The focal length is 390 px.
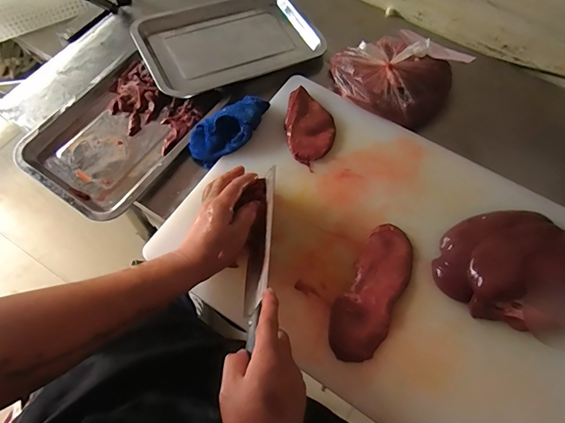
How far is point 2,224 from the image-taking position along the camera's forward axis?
1.41 m

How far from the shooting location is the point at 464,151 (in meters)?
0.74

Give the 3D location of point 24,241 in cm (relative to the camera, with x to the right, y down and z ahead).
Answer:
(-92.1, 10.7, 139.0)

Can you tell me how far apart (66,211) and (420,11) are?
1.30m

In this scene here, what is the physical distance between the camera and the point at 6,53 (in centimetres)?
96.8

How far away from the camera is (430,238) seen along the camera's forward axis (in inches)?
21.59

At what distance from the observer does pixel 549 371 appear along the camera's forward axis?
0.45 metres

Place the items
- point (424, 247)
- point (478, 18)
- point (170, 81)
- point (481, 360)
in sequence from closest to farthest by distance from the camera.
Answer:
1. point (481, 360)
2. point (424, 247)
3. point (170, 81)
4. point (478, 18)

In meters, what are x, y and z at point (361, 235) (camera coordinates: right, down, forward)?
(0.111, 0.034, 0.544)

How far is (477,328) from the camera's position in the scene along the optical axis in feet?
1.61

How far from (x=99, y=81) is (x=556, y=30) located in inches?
30.02

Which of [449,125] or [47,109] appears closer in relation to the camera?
[47,109]

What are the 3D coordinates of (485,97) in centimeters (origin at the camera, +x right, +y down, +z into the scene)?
(38.9, -21.9, 74.6)

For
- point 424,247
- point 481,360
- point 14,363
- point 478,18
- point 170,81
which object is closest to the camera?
point 14,363

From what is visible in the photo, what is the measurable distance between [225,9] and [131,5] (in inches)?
7.43

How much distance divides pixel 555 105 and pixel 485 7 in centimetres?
22.4

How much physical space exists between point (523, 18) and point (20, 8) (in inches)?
36.61

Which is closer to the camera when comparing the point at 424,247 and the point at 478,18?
the point at 424,247

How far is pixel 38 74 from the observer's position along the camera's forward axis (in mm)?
690

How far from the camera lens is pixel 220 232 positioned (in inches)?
18.20

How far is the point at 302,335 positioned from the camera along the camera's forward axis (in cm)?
48.3

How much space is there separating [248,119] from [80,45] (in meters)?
0.37

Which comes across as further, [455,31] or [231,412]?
[455,31]
